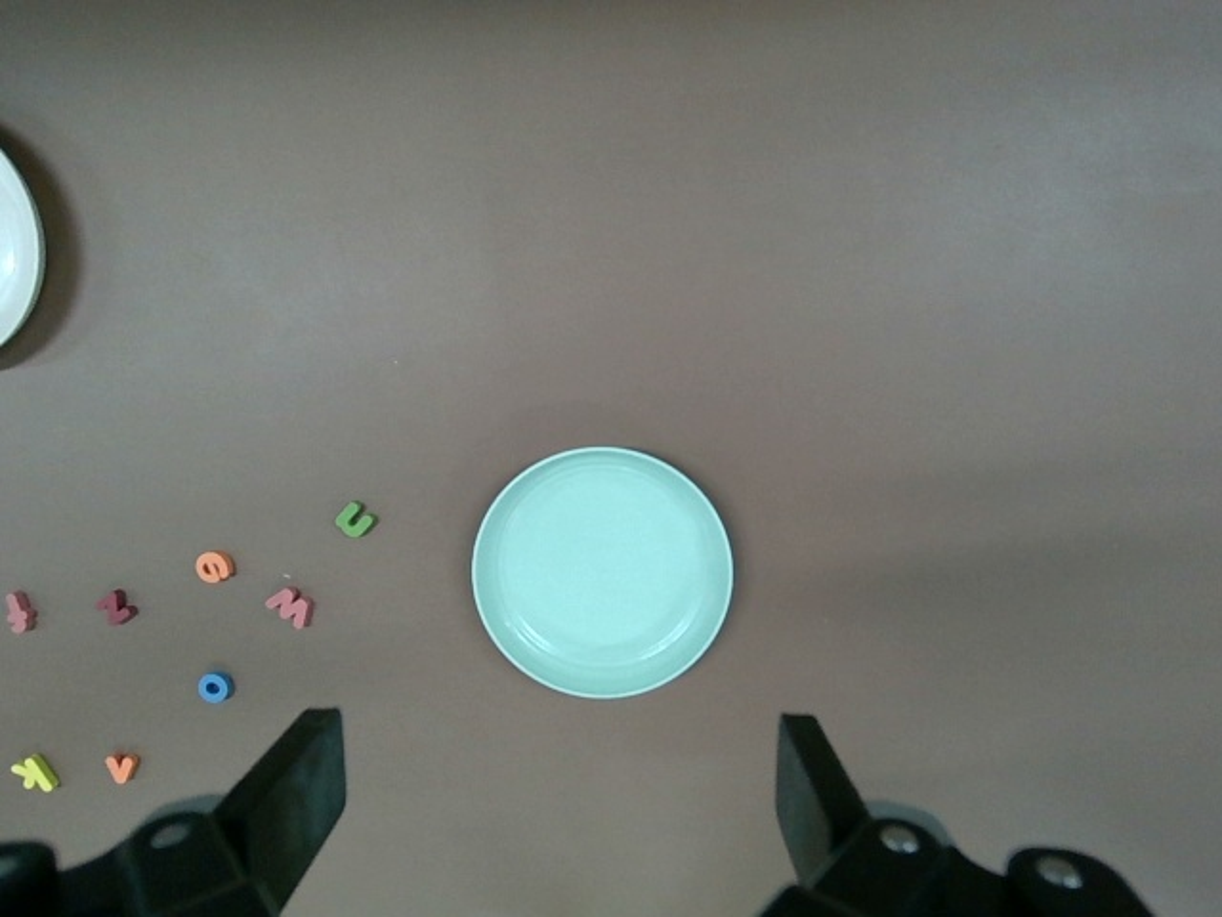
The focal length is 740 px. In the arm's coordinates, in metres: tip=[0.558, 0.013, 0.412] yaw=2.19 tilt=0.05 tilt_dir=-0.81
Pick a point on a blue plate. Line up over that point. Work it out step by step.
Blue plate: pixel (600, 564)
Spot straight below the gripper: (620, 474)
Error right in the image ~ -0.017 m
Error up in the image ~ -0.072 m
Image right, in the arm's axes = (cos(yaw), sin(yaw)) = (cos(2.19), sin(2.19)) = (-0.580, 0.814)
Image up, in the arm's axes = (-sin(yaw), cos(yaw)) = (-0.814, -0.580)
Move = error right * image right + error up * image up = -0.017 * (-0.580, 0.814) + (-0.072) * (-0.814, -0.580) = (0.068, 0.028) m
Target = tip + move = (0.558, 0.013) + (0.068, 0.028) = (0.626, 0.041) m
Distance to move = sqrt(0.068**2 + 0.028**2) = 0.074 m
Lined up already (within 0.02 m)? 0.074 >= 0.02, so no
